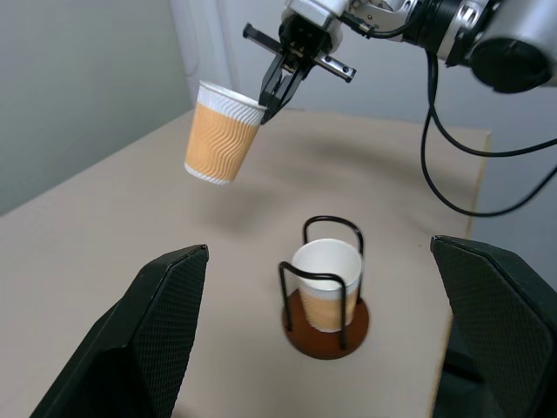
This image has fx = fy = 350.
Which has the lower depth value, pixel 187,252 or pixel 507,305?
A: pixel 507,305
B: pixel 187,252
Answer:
A: pixel 507,305
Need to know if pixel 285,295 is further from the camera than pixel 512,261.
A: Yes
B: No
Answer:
A: Yes
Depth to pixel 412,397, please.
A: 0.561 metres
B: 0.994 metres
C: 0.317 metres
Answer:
C: 0.317 metres
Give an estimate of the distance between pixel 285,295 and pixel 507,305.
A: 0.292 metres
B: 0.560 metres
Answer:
A: 0.292 metres
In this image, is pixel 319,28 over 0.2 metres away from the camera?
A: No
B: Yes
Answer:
B: Yes
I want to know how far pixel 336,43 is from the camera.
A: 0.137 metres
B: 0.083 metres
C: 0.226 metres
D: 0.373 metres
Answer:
D: 0.373 metres
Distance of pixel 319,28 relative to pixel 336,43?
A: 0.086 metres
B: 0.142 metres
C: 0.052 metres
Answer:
C: 0.052 metres
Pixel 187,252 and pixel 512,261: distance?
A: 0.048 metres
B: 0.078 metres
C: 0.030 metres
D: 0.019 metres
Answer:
B: 0.078 metres
